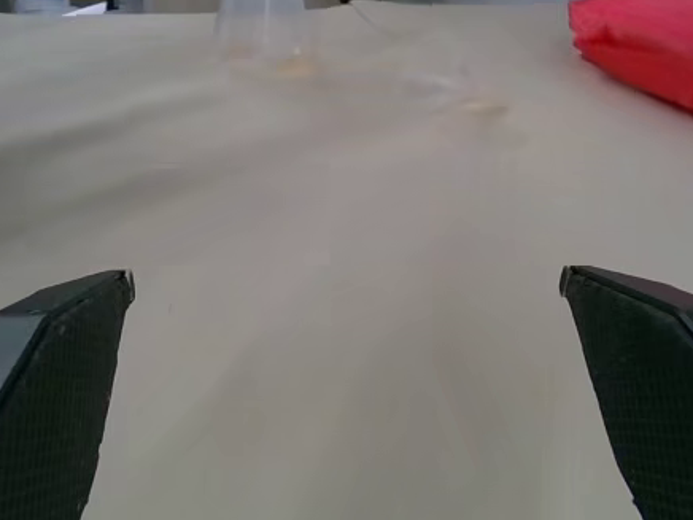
Of the spot at pixel (29, 159) and the spot at pixel (682, 458), the more distant from the viewpoint is the spot at pixel (29, 159).
Of the spot at pixel (617, 40) and the spot at pixel (107, 307), the one farther from the camera is the spot at pixel (617, 40).
Measured from the camera, the spot at pixel (650, 454) is 7.9 cm away.
The spot at pixel (56, 473) appears at a camera distance of 7.1 cm.
The camera is separated from the spot at pixel (8, 314) by 7.4 cm.
